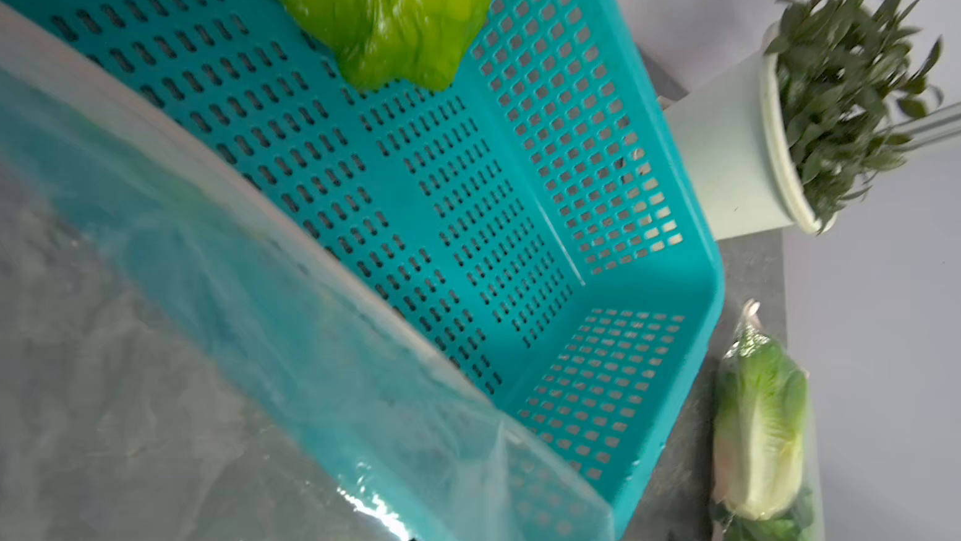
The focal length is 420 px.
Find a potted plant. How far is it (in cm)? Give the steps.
Location: (788, 137)
Opposite edges: (752, 56), (883, 170)
Size in the image = √((883 - 752)² + (170 - 56)²) = 174 px
Real size ≈ 13.0 cm
Depth = focal length · real size / size in the image = 420 · 13.0 / 174 = 31.4 cm
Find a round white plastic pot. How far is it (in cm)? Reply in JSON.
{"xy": [726, 121], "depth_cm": 34.1}
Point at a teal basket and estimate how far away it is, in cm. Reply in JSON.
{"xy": [503, 199], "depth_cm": 31.1}
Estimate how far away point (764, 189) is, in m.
0.338
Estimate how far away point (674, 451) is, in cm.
43.6
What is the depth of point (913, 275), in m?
0.606
